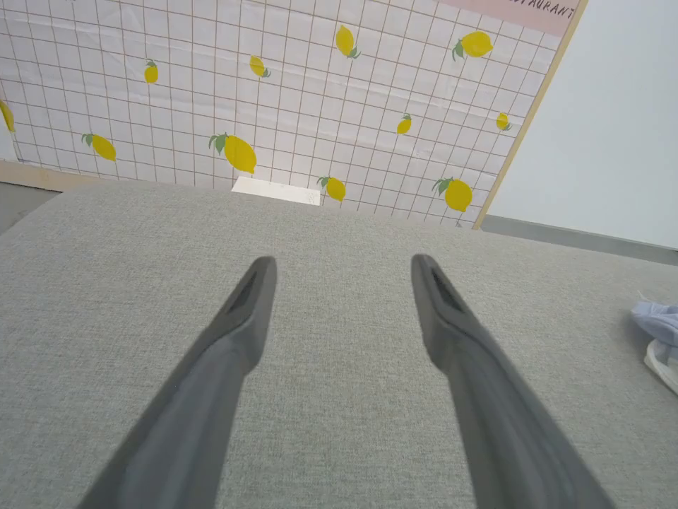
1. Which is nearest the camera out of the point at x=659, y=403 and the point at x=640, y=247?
The nearer one is the point at x=659, y=403.
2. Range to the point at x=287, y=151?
It's about 0.81 metres away.
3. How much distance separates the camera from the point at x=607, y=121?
Depth: 0.95 metres.
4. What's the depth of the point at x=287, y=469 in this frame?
Roughly 0.17 metres from the viewpoint.
